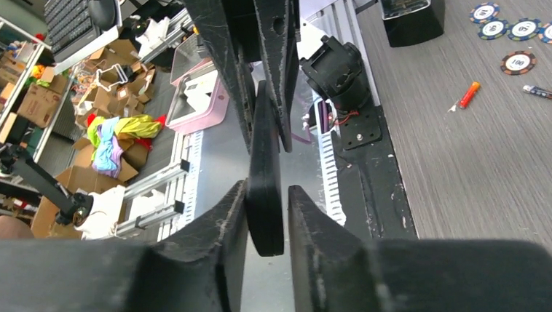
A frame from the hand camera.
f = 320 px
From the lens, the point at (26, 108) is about 121in away.
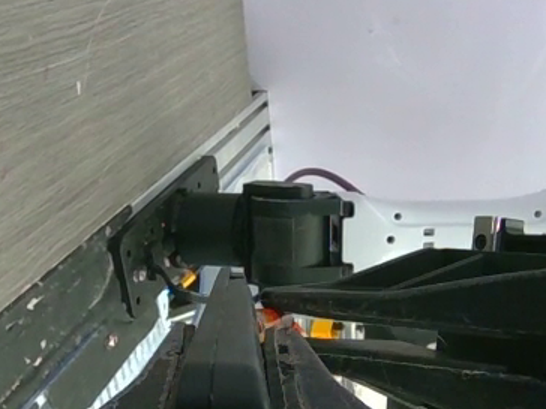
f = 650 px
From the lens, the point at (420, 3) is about 28in away.
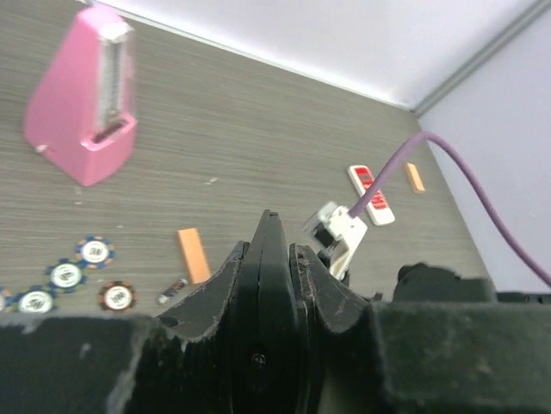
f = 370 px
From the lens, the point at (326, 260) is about 12in away.
